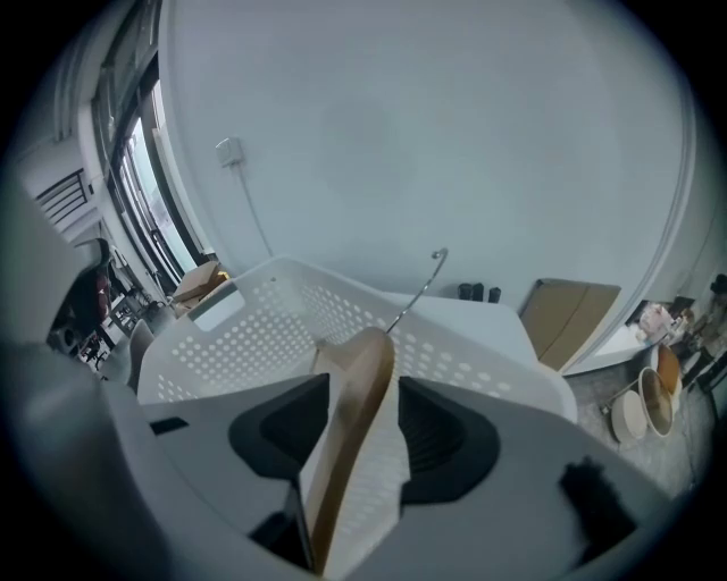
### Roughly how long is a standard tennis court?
A standard tennis court is about 23.8 metres (78 feet) long.

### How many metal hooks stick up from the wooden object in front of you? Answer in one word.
One

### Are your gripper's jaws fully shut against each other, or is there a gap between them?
There is a gap between them.

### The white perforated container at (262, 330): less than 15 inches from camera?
yep

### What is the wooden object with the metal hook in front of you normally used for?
It is normally used for hanging up clothes.

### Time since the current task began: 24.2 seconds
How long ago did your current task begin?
24.2 seconds ago

